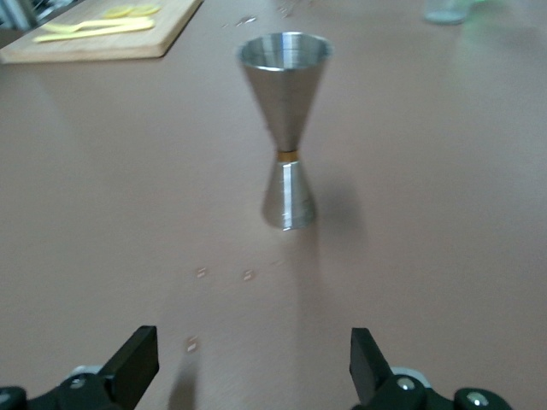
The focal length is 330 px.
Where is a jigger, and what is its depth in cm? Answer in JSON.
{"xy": [293, 79], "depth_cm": 15.4}
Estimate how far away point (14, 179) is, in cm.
28.7
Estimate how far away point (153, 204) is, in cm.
25.6
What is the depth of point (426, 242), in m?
0.218
